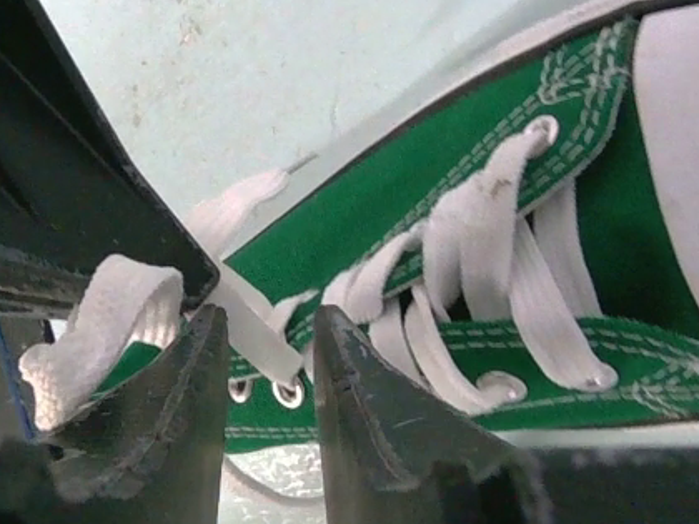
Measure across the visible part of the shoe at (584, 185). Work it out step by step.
Physical size ≈ 8.8 cm
Edges: (573, 10), (600, 427)
Size in pixels = √((600 - 573)² + (427 - 10)²) = 418 px
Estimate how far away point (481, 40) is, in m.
0.193
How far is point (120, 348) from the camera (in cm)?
11.8
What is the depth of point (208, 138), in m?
0.283
